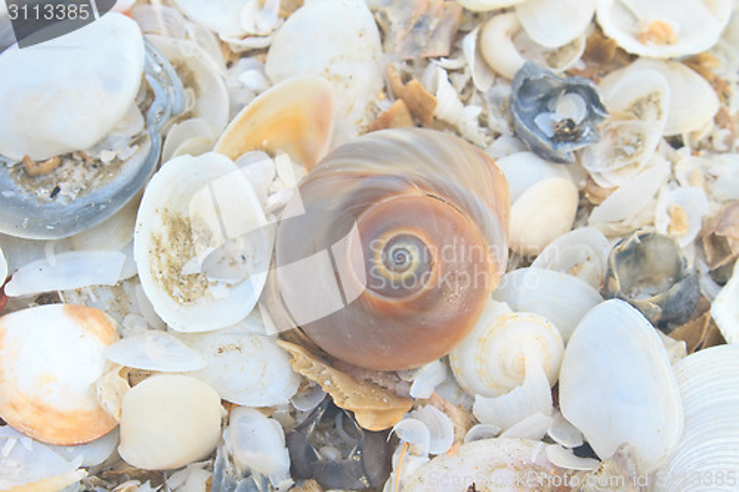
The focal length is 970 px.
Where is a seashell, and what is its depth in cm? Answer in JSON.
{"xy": [392, 247], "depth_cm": 14.7}
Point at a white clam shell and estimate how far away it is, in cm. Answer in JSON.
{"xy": [201, 243], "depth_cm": 16.3}
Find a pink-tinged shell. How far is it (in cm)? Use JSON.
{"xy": [284, 121], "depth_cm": 17.1}
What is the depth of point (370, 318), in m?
0.151
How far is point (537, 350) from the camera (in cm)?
16.1
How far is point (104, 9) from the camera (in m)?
0.164
